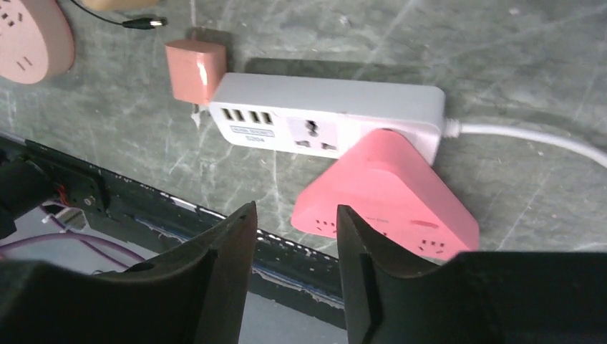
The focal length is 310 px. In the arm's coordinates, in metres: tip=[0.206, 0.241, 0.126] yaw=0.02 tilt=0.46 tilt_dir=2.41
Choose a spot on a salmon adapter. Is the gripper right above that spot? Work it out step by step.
Salmon adapter: at (193, 70)
Where the gripper would land: (340, 139)
Gap right in the image ~ -0.117 m
Gap up in the image ~ 0.035 m
Image right, in the arm's axes = (cos(yaw), sin(yaw)) = (cos(0.02), sin(0.02)) = (1.000, 0.020)
Image up, in the arm's axes = (-sin(yaw), cos(yaw)) = (-0.020, 1.000)
Move = gap right * image right + gap up * image up = -0.117 * (1.000, 0.020) + 0.035 * (-0.020, 1.000) = (-0.118, 0.033) m
Goal = tip + move = (0.206, 0.241) + (-0.118, 0.033) = (0.088, 0.274) m
Distance to move = sqrt((-0.118)**2 + 0.033**2) = 0.123 m
Lined up (within 0.02 m)? 0.123 >= 0.02, so no
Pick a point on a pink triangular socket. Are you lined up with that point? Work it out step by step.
Pink triangular socket: at (386, 190)
Where the gripper would land: (340, 139)
Gap right in the image ~ 0.037 m
Gap up in the image ~ -0.019 m
Image right, in the arm's axes = (cos(yaw), sin(yaw)) = (cos(0.02), sin(0.02)) = (1.000, 0.020)
Image up, in the arm's axes = (-sin(yaw), cos(yaw)) = (-0.020, 1.000)
Move = gap right * image right + gap up * image up = 0.037 * (1.000, 0.020) + (-0.019) * (-0.020, 1.000) = (0.037, -0.018) m
Goal = tip + move = (0.206, 0.241) + (0.037, -0.018) = (0.243, 0.223) m
Distance to move = sqrt(0.037**2 + (-0.018)**2) = 0.041 m
Lined up (within 0.02 m)? 0.041 >= 0.02, so no
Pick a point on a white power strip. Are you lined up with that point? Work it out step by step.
White power strip: at (322, 115)
Where the gripper would land: (340, 139)
Gap right in the image ~ -0.012 m
Gap up in the image ~ 0.018 m
Image right, in the arm's axes = (cos(yaw), sin(yaw)) = (cos(0.02), sin(0.02)) = (1.000, 0.020)
Image up, in the arm's axes = (-sin(yaw), cos(yaw)) = (-0.020, 1.000)
Move = gap right * image right + gap up * image up = -0.012 * (1.000, 0.020) + 0.018 * (-0.020, 1.000) = (-0.012, 0.018) m
Goal = tip + move = (0.206, 0.241) + (-0.012, 0.018) = (0.194, 0.259) m
Distance to move = sqrt((-0.012)**2 + 0.018**2) = 0.022 m
Lined up (within 0.02 m)? 0.022 >= 0.02, so no
